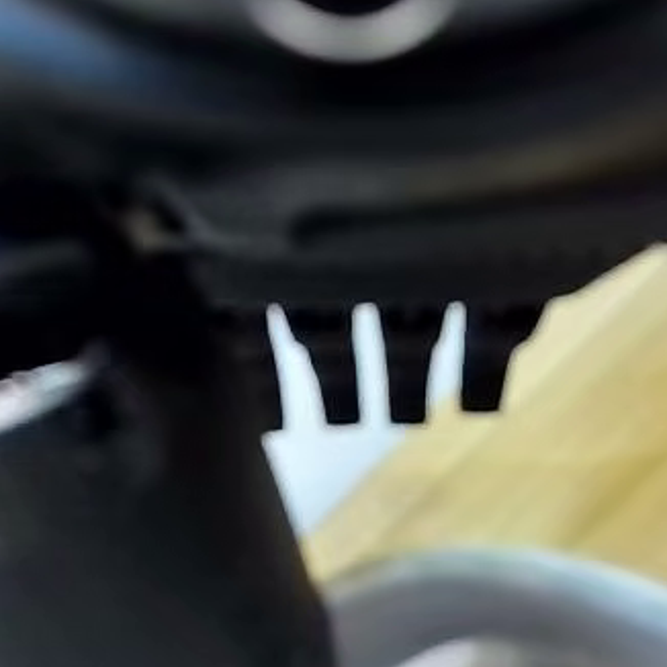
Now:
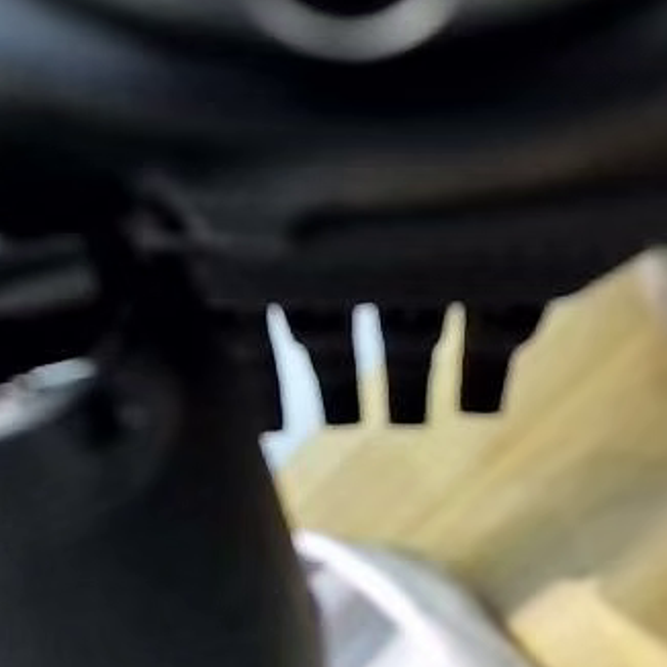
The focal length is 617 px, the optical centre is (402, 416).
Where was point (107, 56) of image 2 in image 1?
on the gripper
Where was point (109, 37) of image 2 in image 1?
on the gripper
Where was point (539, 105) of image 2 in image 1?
on the gripper
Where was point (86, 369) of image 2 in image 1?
on the gripper
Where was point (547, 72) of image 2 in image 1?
on the gripper
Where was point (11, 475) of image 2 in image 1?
on the gripper
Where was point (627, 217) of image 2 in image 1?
on the gripper
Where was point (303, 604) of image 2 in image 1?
on the gripper
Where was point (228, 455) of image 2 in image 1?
on the gripper
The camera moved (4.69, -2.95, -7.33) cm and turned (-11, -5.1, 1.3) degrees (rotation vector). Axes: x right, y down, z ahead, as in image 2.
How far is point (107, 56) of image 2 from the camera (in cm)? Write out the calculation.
Same point in image 1: it moves with the camera, so can't triangulate
Depth by eye ≈ 4.0 cm
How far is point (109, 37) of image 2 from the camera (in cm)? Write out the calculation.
Same point in image 1: it moves with the camera, so can't triangulate
Depth by eye ≈ 4.0 cm
